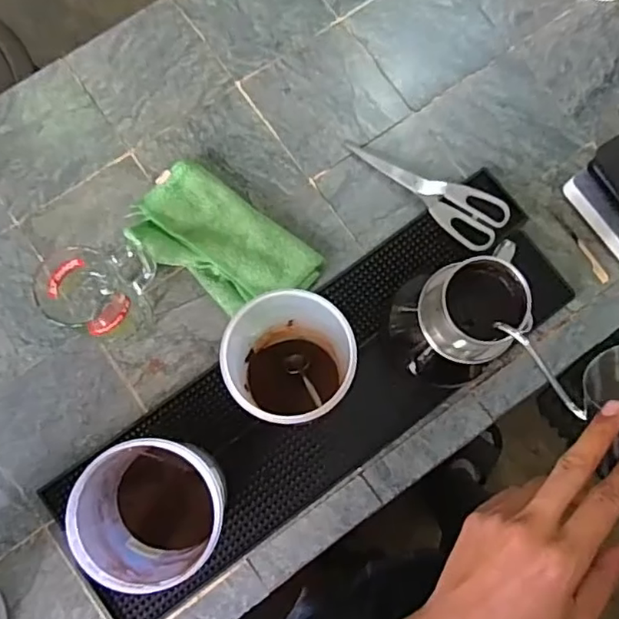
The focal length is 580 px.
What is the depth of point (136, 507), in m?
0.465
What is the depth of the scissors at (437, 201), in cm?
65.3
